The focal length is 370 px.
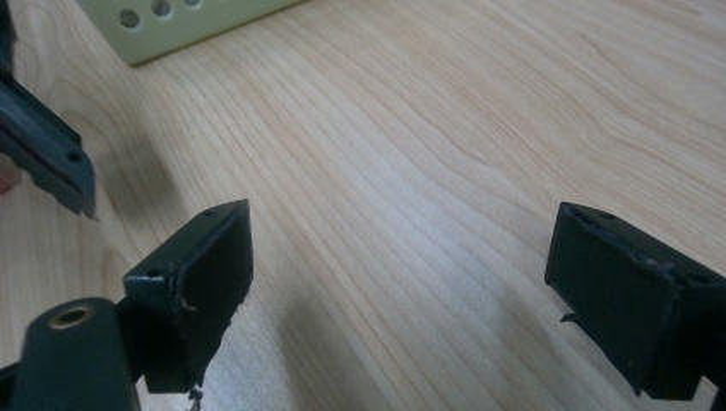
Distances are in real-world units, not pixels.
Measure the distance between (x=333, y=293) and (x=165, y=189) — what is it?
7.9cm

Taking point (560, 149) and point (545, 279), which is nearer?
point (545, 279)

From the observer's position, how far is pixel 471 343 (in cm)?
10.6

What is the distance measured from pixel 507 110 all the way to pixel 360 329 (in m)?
0.109

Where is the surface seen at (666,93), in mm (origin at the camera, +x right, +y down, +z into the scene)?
(130, -48, 157)

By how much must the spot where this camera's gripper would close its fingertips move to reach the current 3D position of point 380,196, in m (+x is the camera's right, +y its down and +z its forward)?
(-0.002, -0.012, 0.023)

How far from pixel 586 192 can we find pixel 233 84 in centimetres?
15.6

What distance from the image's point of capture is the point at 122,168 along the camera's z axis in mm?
149

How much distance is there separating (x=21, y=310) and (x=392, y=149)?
0.448 ft

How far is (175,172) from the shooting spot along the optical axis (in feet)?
0.481

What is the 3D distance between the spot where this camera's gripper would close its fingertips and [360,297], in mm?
22

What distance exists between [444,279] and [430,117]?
0.072 m

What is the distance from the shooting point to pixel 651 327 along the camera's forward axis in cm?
6.6

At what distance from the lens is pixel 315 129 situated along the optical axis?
0.156m

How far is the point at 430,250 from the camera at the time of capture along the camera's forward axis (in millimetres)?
123

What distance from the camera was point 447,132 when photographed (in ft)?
0.494

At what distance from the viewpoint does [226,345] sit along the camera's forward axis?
0.109 meters

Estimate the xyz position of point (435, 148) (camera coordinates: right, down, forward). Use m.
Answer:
(0.029, -0.023, 0.147)

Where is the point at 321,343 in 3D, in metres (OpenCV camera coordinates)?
(-0.012, 0.040, 0.109)

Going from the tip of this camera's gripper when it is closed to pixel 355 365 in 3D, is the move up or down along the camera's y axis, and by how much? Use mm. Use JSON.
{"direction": "down", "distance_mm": 37}

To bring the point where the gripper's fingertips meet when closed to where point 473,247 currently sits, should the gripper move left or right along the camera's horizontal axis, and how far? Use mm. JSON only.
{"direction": "right", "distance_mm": 28}

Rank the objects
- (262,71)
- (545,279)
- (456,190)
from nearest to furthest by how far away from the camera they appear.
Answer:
(545,279) < (456,190) < (262,71)

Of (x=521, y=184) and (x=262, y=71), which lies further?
(x=262, y=71)

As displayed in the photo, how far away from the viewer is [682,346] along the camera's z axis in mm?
64

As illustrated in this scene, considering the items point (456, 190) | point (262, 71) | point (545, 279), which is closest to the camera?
point (545, 279)

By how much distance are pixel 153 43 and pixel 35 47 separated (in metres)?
0.075

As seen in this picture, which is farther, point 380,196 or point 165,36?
point 165,36
